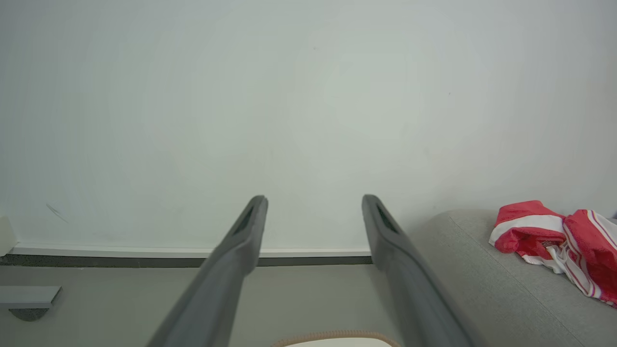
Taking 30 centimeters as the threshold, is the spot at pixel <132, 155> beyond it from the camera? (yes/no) yes
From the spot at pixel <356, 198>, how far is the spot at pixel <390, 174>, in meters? Straight line: 0.118 meters.
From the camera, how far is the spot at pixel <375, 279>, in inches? Roughly 31.1 inches.
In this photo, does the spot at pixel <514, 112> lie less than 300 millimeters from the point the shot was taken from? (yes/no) no
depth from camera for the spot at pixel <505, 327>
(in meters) Estimated at 0.417 meters.
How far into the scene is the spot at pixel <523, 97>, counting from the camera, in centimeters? About 63.5 centimeters.
